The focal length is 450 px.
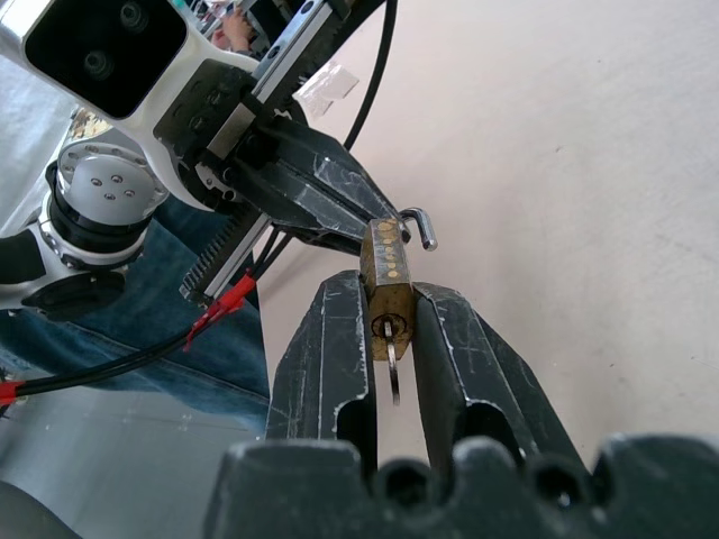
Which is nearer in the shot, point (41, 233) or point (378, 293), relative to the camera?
point (378, 293)

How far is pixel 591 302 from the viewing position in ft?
0.61

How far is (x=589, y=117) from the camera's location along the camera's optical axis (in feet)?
0.81

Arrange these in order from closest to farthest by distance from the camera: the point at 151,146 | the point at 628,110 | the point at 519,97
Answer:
1. the point at 151,146
2. the point at 628,110
3. the point at 519,97

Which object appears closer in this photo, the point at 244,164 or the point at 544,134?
the point at 244,164

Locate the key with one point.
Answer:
(391,366)

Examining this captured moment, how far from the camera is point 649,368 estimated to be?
16.0 cm

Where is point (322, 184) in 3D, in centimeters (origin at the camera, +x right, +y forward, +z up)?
(-0.9, 13.0, 2.5)

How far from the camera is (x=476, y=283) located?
8.98 inches

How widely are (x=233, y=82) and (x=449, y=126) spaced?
222mm

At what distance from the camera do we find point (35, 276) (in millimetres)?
276

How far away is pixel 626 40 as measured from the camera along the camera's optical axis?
265mm

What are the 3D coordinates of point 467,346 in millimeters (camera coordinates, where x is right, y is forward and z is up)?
(18, 69, -12)

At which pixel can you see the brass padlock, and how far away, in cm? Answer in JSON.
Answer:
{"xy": [387, 281], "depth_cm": 8.9}

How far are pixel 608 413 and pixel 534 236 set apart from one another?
3.66 inches

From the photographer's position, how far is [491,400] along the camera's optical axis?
2.42 inches

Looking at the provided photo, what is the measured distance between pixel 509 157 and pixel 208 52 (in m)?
0.19

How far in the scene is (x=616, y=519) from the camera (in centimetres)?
4.6

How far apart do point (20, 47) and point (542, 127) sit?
25.3cm

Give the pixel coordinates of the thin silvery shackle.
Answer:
(422,230)
